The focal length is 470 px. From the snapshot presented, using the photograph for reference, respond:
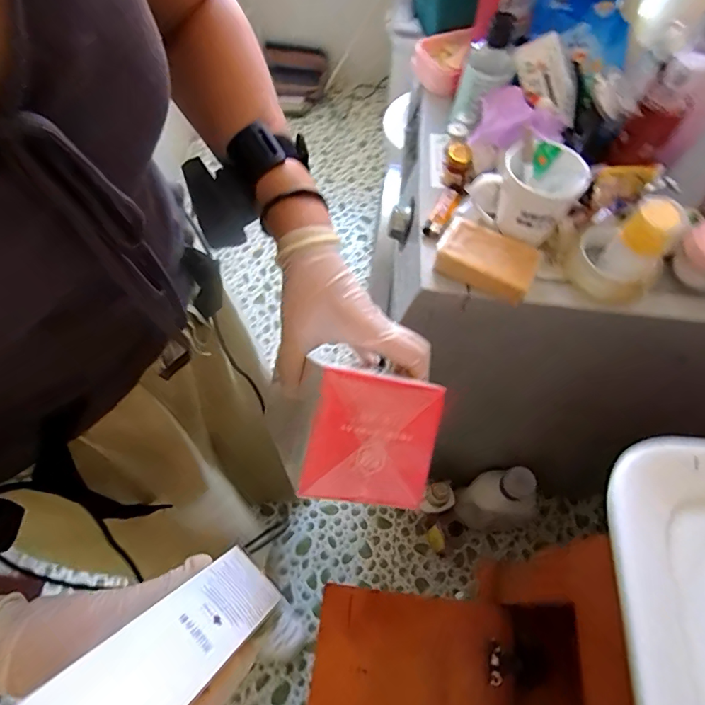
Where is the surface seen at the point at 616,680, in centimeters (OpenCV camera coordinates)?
(24.2, 29.9, 43.1)

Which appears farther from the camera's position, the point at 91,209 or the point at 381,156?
the point at 381,156

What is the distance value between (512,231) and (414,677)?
27.05 inches

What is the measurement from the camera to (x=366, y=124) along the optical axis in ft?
5.86

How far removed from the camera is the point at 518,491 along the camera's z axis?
37.24 inches

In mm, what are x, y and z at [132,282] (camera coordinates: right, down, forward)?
(-134, -43, 291)

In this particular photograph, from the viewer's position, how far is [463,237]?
20.58 inches

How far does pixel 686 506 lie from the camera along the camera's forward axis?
0.38 m

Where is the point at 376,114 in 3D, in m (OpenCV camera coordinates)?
(0.090, -0.903, 1.787)

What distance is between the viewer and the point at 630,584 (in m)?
0.36

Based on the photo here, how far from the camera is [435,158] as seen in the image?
621mm

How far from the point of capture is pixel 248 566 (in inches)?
12.91

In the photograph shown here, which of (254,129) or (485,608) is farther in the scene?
(485,608)

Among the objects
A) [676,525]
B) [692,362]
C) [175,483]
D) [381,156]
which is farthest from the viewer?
[381,156]

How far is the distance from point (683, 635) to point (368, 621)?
0.55m

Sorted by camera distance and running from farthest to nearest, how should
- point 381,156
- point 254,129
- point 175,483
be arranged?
point 381,156 → point 175,483 → point 254,129

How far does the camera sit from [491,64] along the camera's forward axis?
55.8 centimetres

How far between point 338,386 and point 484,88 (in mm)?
458

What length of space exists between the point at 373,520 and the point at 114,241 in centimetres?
105.0

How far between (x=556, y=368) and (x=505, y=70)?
0.48 m

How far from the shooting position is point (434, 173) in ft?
2.00
